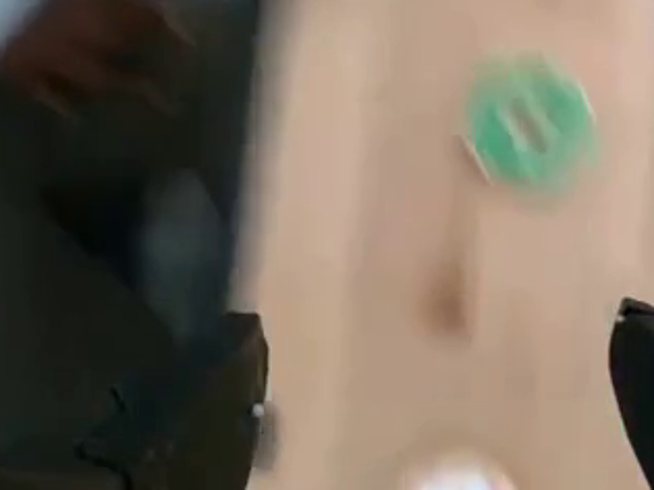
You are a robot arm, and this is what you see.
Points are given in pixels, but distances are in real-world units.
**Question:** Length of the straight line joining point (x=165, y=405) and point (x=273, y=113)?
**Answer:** 211 millimeters

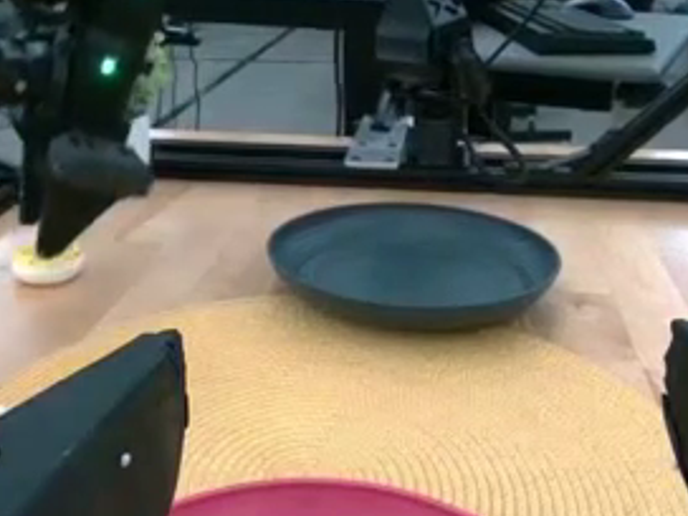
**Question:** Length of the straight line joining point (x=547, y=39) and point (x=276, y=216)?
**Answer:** 508 millimeters

